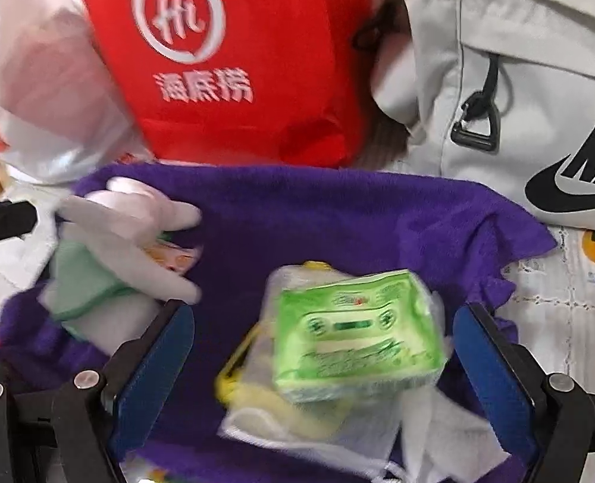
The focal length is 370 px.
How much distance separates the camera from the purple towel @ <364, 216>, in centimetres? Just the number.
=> 25.9
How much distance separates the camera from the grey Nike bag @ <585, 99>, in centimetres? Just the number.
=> 15.7
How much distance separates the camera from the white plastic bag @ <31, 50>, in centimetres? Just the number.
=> 25.0
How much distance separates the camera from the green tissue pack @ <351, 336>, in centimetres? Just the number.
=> 15.9
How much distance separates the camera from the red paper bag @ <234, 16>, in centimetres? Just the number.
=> 21.0
